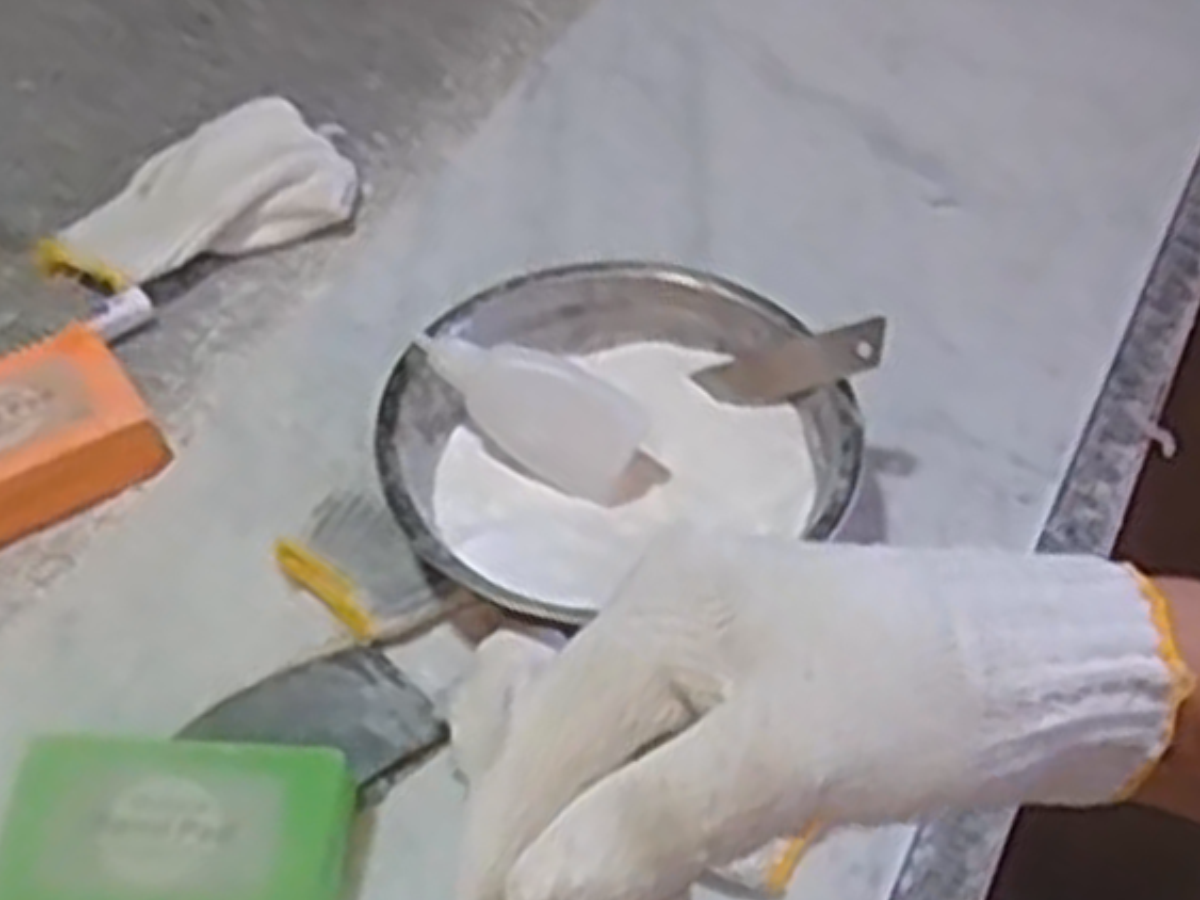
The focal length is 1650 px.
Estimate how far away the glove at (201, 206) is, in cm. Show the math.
Opposite edges: (42, 256), (345, 154)
True span ≈ 13.3 cm
Apparent span = √((345 - 42)² + (256 - 154)²) = 320 px
Distance from the camera = focal length · true span / apparent span = 1650 · 13.3 / 320 = 68.6 cm
